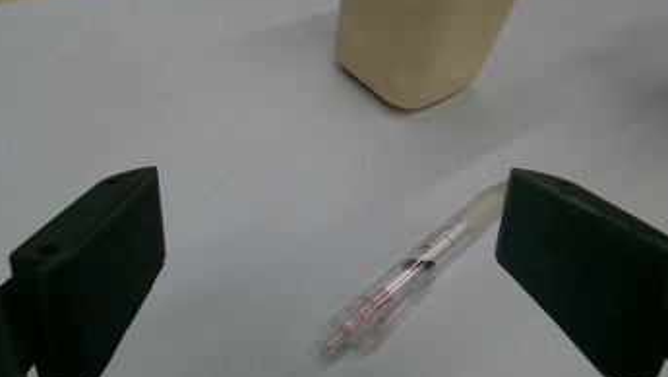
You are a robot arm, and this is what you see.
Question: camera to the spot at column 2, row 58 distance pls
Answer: 25.9cm.

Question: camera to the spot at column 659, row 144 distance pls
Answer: 29.2cm.

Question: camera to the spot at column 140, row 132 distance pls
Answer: 23.5cm.

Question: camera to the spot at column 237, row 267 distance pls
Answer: 19.2cm.

